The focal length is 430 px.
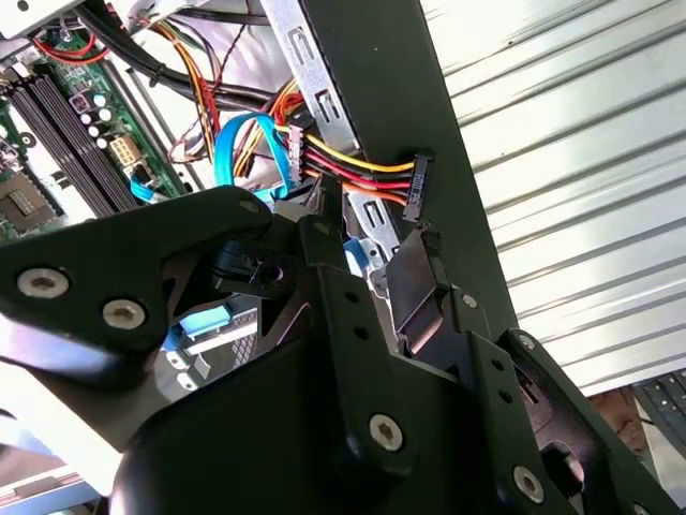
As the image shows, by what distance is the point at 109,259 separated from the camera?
0.073m

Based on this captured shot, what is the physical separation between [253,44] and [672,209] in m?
0.369

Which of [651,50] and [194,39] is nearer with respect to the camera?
[194,39]

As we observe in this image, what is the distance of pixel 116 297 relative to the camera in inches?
2.67

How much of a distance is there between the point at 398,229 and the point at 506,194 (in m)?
0.214

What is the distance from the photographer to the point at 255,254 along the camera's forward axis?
0.107m

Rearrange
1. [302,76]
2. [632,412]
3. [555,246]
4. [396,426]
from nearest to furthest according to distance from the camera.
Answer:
[396,426] → [302,76] → [555,246] → [632,412]

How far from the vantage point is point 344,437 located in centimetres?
6.1

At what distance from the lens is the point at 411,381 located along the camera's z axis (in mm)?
85

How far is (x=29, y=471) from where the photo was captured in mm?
269

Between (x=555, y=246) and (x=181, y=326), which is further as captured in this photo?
(x=555, y=246)

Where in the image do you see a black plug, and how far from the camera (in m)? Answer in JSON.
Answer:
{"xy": [418, 182], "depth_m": 0.153}

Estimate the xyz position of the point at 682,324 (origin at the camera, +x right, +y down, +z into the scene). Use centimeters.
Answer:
(33.7, 6.8, 41.5)

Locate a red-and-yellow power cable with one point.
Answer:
[354,171]

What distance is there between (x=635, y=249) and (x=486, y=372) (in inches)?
14.68

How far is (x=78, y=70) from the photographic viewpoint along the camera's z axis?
0.959ft

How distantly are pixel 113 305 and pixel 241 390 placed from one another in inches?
0.95

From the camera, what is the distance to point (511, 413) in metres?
0.083

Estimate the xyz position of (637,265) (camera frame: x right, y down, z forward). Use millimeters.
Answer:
(272, 9, 386)
